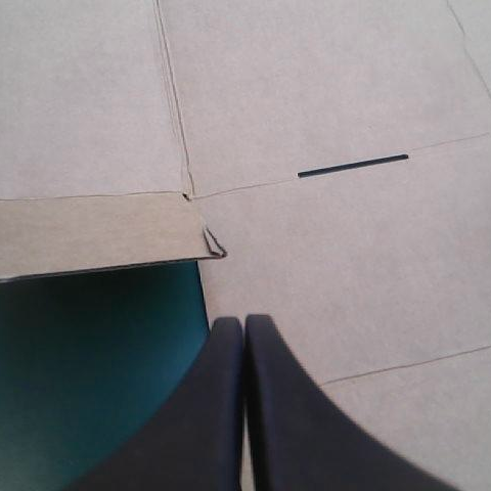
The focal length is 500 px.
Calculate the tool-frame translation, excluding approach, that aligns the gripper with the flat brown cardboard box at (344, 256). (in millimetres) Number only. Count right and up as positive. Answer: (50, -30)
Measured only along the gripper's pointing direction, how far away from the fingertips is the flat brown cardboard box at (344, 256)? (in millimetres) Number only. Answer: 118
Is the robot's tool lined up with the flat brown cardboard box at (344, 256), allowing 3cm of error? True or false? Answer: false
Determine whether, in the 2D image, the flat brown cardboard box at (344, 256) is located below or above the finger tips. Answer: above
